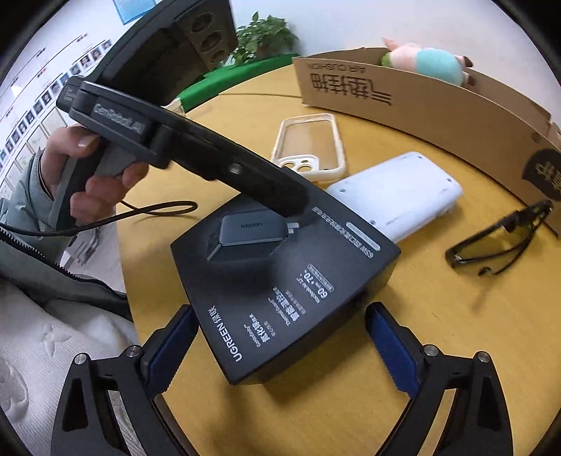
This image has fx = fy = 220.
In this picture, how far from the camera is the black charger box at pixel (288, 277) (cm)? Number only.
8.9

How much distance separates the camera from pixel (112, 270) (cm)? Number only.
123.5

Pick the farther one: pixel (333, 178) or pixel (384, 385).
pixel (333, 178)

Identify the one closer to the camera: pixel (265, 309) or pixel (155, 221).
pixel (265, 309)

